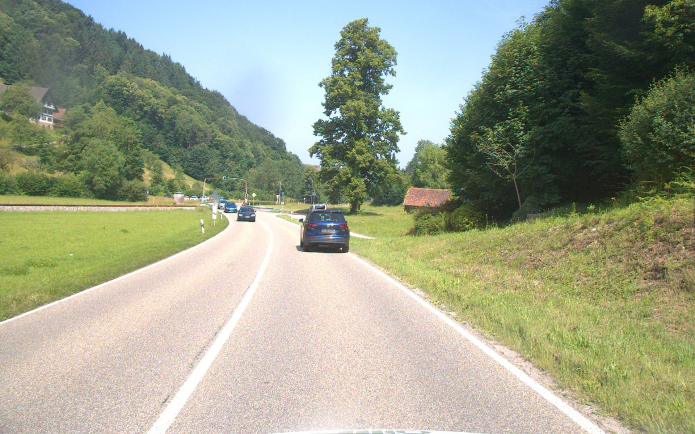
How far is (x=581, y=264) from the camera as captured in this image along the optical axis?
10.5 metres

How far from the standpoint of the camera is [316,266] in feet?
55.5

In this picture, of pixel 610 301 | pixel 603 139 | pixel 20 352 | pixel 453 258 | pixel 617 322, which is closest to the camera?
pixel 20 352

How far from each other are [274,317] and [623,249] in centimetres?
626

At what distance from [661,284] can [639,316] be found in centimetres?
146

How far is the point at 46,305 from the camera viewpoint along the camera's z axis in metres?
9.59

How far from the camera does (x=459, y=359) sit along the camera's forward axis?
6.29 m

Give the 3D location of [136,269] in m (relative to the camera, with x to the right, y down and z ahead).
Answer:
(-5.59, 1.37, 15.06)

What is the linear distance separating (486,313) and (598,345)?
103 inches

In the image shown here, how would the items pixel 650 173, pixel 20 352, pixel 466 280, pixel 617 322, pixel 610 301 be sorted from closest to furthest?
pixel 20 352 → pixel 617 322 → pixel 610 301 → pixel 466 280 → pixel 650 173

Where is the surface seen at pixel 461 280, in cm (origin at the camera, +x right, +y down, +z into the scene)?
(214, 126, 1156)

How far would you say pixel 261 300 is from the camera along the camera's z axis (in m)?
10.4

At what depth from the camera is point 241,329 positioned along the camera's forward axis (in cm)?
766

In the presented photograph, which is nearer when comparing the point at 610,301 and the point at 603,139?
the point at 610,301

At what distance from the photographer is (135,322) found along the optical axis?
803 centimetres

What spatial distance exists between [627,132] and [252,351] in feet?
48.2

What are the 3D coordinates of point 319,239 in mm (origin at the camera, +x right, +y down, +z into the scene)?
(-1259, 913, 21730)

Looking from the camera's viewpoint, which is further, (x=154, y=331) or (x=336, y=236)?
(x=336, y=236)

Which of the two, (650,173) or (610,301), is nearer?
(610,301)

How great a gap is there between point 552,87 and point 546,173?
4.13 m

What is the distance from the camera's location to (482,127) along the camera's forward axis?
26.8 metres

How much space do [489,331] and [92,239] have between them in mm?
30890

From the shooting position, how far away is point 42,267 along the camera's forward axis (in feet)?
63.3
